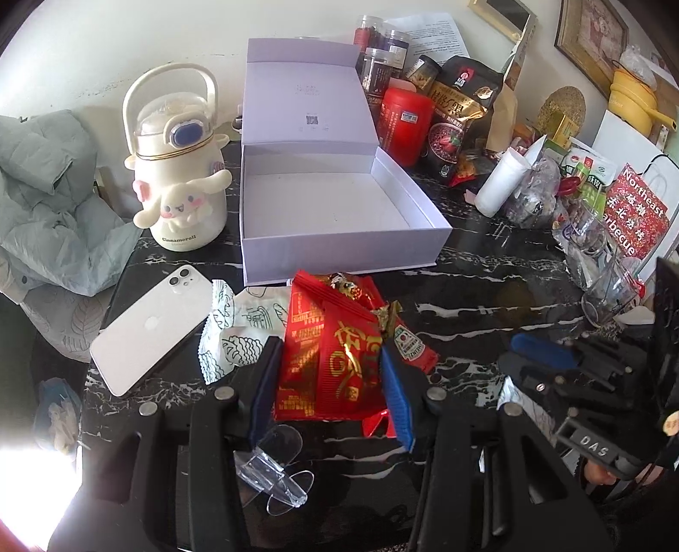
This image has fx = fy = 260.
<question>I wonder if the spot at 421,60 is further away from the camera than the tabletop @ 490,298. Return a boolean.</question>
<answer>True</answer>
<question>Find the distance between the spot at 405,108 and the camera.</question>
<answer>Estimated at 0.397 m.</answer>
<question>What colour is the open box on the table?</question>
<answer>Pale lilac.</answer>
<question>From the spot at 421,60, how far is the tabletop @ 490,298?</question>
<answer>The distance is about 0.526 m.</answer>
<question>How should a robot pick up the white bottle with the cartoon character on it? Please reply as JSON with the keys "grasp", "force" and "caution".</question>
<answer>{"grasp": "close the jaws around the carrying handle at the top", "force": "firm but gentle", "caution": "keep it upright in case there is liquid inside"}</answer>
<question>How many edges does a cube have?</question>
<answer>Twelve edges.</answer>
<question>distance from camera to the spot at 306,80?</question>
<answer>It's roughly 0.388 m from the lens.</answer>
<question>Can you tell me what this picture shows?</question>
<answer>A black gripper holds shiny red packets over a dark marbled table with an open lilac box, a phone, a white character bottle and a clutter of jars and packages.</answer>
